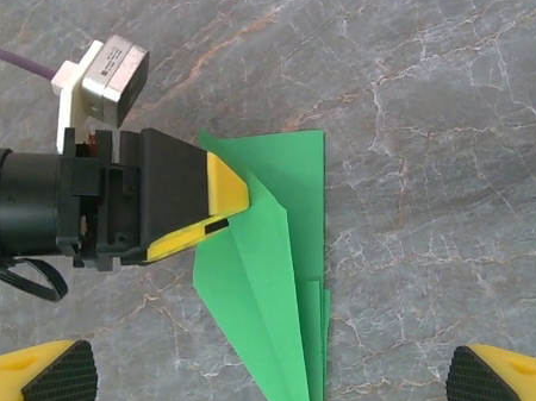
[INFO] the paper near (259, 270) forward distance from tips along the gripper's pointing direction: 14.9 centimetres
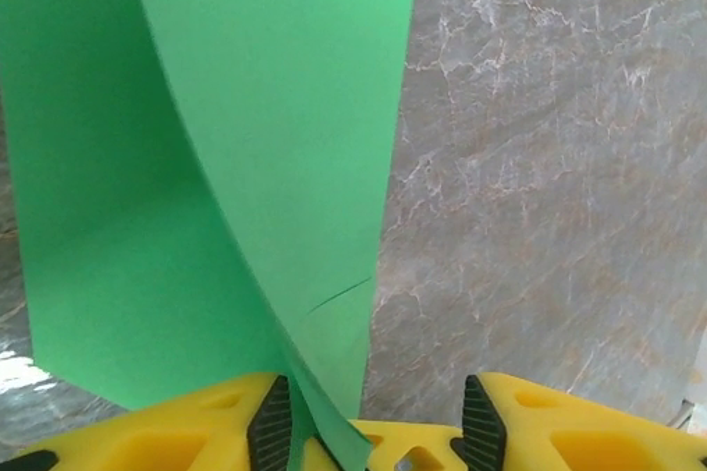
[INFO] the paper near (203, 43) forward distance from tips along the gripper's pointing direction: 4.9 centimetres
